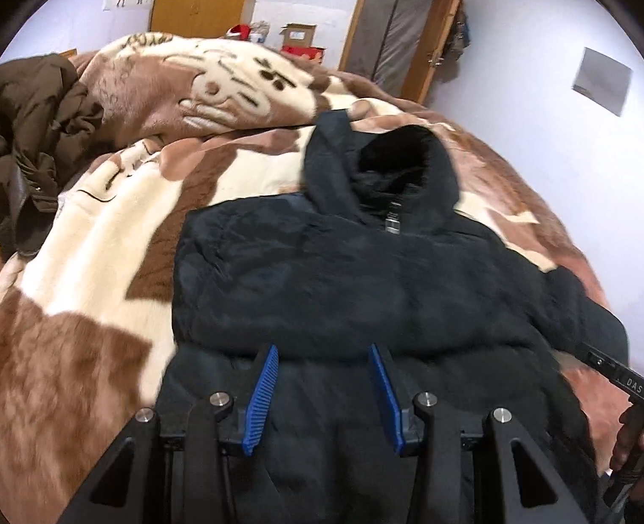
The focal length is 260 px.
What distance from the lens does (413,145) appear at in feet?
1.289

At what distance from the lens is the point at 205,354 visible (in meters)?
0.176

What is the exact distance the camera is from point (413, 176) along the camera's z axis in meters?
0.353

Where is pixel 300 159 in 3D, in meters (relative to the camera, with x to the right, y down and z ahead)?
(-0.040, -0.189, 0.455)

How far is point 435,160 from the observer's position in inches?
14.36

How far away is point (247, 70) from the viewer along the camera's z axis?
1.480 ft

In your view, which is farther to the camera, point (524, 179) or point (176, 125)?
point (524, 179)

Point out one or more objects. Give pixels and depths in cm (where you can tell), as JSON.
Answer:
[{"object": "plush brown-and-cream patterned blanket", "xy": [92, 243]}, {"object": "cardboard box", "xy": [298, 32]}, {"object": "crumpled dark-brown garment", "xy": [32, 116]}, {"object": "puffy black hooded jacket", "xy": [346, 277], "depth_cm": 23.2}]

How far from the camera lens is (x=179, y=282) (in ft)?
0.676

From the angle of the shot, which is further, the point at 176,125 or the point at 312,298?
the point at 176,125

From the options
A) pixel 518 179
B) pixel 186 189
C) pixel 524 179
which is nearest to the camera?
pixel 186 189

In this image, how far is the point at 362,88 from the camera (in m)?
0.797

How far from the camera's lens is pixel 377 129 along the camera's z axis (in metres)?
0.700

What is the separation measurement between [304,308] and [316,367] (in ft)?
0.157

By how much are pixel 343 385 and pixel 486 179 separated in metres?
0.736

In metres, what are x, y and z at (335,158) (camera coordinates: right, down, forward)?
(0.019, -0.147, 0.351)

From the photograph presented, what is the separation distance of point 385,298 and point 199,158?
40.2 centimetres

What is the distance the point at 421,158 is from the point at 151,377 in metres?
0.465
